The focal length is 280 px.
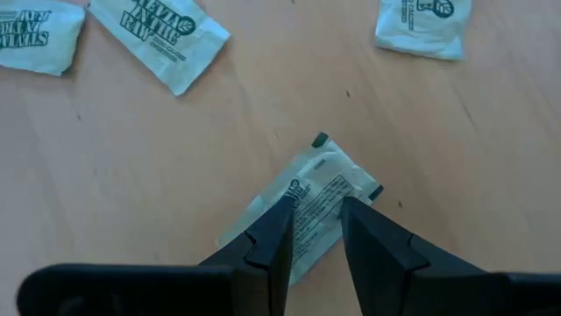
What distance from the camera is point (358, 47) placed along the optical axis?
0.369ft

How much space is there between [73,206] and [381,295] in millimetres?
128

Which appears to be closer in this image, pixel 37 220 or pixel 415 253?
pixel 415 253

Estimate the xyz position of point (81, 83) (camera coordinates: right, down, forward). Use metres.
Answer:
(-0.090, -0.034, 0.125)

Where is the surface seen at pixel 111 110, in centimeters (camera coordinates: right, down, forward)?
(-7.5, -2.2, 12.3)

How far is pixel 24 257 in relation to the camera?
123mm

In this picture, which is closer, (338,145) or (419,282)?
(419,282)

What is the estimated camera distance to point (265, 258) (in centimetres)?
6.2

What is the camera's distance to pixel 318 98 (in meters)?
0.113

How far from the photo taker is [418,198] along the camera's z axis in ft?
0.350

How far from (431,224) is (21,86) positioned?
18.6 centimetres

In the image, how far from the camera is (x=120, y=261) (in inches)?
4.64

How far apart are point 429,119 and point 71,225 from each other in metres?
0.155

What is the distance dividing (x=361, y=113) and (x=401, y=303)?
71 mm

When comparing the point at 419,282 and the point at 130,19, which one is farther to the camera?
the point at 130,19

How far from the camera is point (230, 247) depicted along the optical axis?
0.067 m

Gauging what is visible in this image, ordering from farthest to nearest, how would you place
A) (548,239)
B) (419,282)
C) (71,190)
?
(71,190)
(548,239)
(419,282)

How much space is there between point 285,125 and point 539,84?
0.096 metres

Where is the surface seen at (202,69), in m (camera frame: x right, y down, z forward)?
(-0.034, -0.038, 0.119)

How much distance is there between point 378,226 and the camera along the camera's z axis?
7.8 cm

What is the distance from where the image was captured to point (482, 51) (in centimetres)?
10.7

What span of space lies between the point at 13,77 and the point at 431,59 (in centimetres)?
18.3

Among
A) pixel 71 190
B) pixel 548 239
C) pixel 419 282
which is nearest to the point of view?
pixel 419 282
